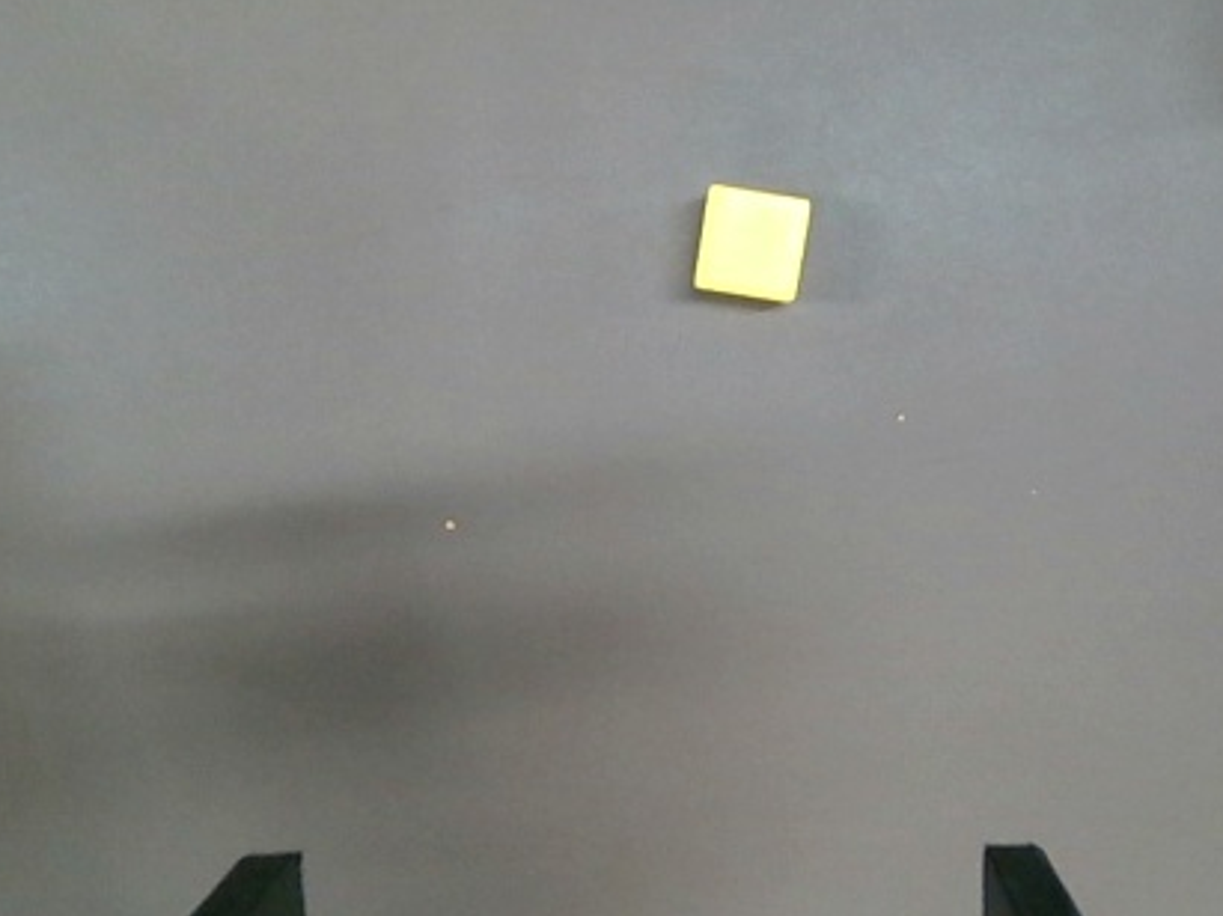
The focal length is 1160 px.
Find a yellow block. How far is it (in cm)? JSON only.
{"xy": [751, 230], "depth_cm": 54.1}
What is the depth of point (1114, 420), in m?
0.605
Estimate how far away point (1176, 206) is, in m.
0.589
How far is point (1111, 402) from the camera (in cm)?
60.3
